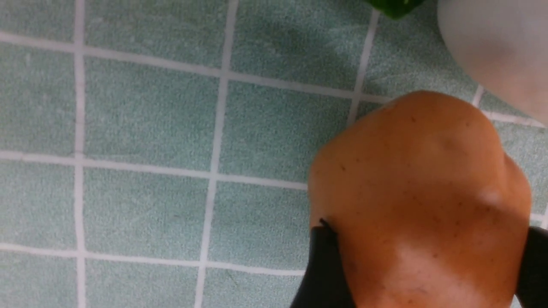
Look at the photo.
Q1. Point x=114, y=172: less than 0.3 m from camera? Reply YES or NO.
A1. YES

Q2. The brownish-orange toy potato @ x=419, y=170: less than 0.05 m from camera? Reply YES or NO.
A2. NO

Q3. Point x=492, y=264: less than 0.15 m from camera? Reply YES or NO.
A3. YES

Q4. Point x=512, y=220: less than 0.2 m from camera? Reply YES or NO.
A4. YES

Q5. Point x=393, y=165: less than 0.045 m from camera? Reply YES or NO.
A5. NO

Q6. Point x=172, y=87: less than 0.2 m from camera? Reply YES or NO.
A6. YES

